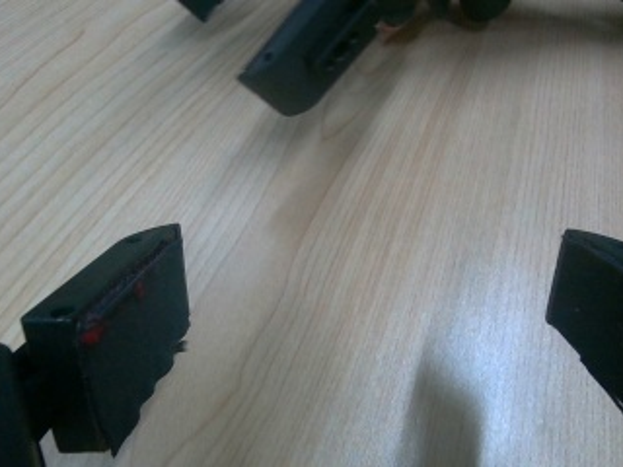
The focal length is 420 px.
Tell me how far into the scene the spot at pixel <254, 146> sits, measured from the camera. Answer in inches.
6.6 inches.
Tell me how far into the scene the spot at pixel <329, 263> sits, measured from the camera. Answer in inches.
5.5 inches.
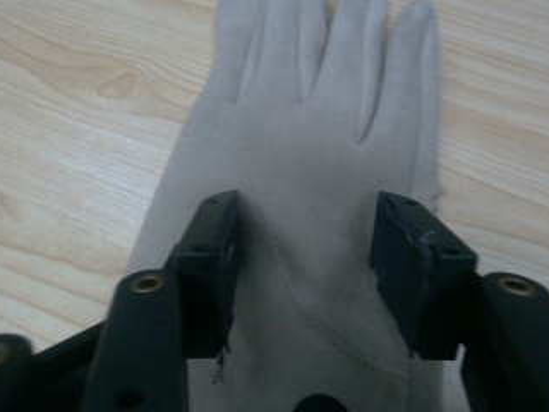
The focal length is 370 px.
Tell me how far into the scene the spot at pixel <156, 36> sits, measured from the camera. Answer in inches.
6.2 inches.
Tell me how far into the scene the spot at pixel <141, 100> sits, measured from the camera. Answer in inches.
5.5 inches.
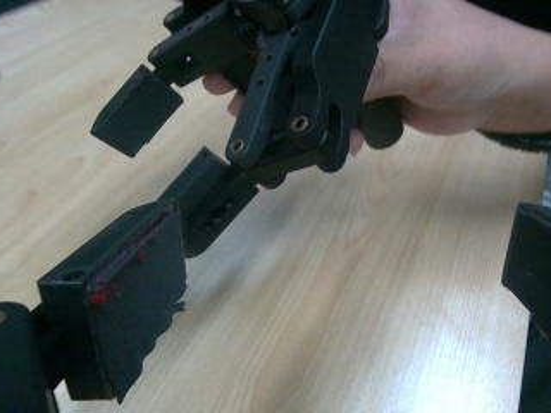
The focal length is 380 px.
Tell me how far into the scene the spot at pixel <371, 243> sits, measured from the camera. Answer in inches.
10.5 inches.
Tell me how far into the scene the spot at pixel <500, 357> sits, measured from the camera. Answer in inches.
8.4 inches.
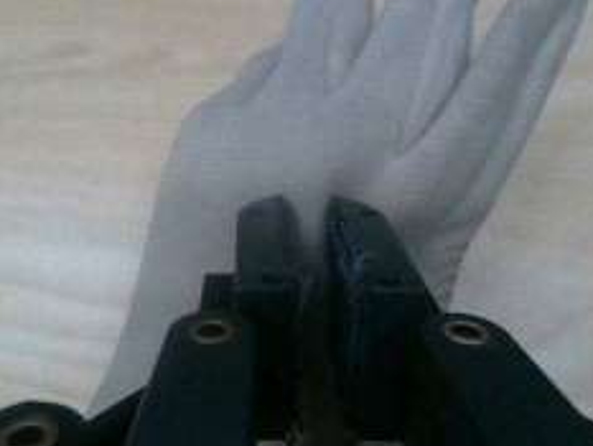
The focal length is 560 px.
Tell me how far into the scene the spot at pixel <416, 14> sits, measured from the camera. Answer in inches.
5.0 inches.
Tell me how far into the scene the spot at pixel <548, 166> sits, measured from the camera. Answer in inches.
7.8 inches.
